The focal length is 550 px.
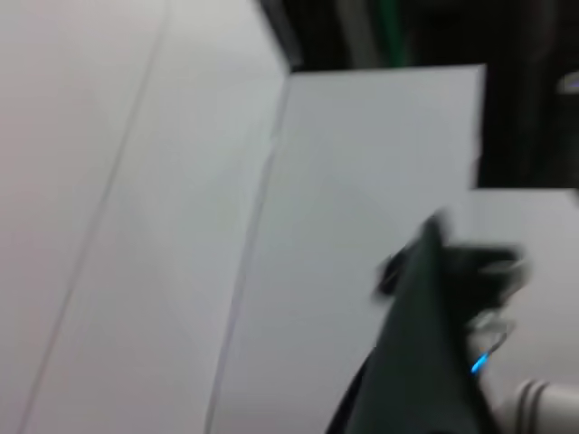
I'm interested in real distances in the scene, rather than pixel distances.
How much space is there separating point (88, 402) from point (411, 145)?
0.692 meters

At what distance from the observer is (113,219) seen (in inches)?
25.06

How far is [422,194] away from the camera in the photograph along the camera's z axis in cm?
96.0

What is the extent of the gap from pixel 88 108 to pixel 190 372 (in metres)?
0.397

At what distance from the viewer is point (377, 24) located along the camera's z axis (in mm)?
2617

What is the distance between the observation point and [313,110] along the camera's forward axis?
1096 mm

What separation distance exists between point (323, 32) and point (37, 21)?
2.532m

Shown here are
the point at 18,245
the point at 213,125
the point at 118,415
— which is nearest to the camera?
the point at 18,245

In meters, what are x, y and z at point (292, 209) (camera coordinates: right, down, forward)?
(0.017, -0.018, 0.993)

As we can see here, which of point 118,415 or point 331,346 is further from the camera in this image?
point 331,346

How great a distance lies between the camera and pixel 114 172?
63.8 cm

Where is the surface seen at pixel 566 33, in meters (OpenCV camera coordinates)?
(1.361, -0.898, 2.672)

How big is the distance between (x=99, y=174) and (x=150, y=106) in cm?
13.2

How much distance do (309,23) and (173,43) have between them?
2.305 meters

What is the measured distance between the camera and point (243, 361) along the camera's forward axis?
88.9 cm

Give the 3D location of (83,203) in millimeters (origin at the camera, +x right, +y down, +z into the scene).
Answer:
(-214, -17, 593)

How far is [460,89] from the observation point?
3.455 ft

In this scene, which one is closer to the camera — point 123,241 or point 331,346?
point 123,241

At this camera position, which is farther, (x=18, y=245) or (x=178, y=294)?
(x=178, y=294)

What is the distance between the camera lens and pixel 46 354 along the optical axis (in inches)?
21.64

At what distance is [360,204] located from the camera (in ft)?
3.195

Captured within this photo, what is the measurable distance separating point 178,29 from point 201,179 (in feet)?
0.687

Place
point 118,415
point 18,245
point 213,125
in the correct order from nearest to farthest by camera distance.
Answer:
point 18,245 → point 118,415 → point 213,125
